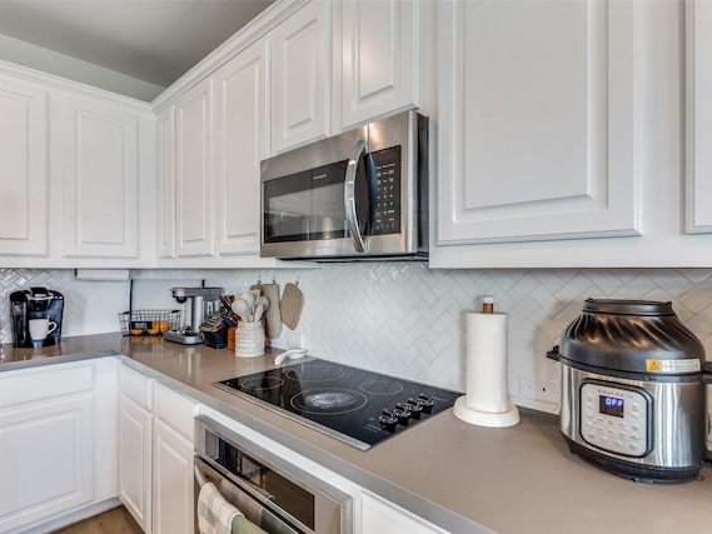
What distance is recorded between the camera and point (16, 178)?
6.50 ft

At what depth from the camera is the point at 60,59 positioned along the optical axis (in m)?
2.44

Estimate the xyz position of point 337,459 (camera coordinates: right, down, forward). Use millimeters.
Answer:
(-43, 441, 881)

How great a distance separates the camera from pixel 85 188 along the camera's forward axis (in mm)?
2207

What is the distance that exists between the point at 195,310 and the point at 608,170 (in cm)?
217

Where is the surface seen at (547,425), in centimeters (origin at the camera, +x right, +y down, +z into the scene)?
(51, 43, 104)

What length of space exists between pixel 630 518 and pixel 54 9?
118 inches

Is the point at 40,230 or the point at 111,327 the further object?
the point at 111,327

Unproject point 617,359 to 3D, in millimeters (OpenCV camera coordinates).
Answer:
(521, 184, 772)

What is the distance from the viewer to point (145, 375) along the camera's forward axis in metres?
1.75

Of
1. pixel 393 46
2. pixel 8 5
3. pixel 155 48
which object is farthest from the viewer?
pixel 155 48

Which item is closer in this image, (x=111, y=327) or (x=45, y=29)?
(x=45, y=29)

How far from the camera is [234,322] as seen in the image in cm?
205

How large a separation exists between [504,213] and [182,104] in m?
1.94

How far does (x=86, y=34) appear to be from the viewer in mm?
2204

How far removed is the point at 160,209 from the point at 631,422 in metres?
2.46

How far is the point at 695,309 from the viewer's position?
904mm

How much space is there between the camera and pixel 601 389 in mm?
788

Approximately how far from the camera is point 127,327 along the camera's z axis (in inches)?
101

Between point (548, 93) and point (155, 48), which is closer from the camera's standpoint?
point (548, 93)

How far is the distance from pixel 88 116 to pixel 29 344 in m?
1.31

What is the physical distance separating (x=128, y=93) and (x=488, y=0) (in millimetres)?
2719

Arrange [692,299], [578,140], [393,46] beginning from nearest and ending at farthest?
[578,140], [692,299], [393,46]
